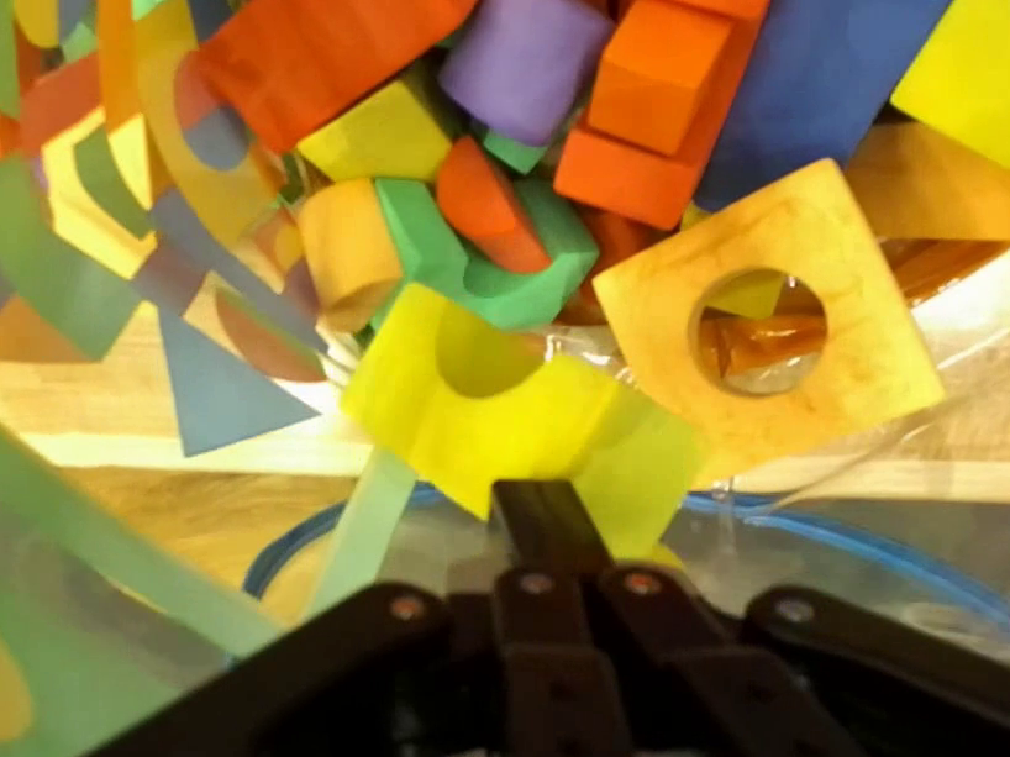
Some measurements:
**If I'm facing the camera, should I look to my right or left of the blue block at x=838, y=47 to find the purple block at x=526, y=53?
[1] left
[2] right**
[2]

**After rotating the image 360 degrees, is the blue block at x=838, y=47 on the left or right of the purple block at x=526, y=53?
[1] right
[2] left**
[1]

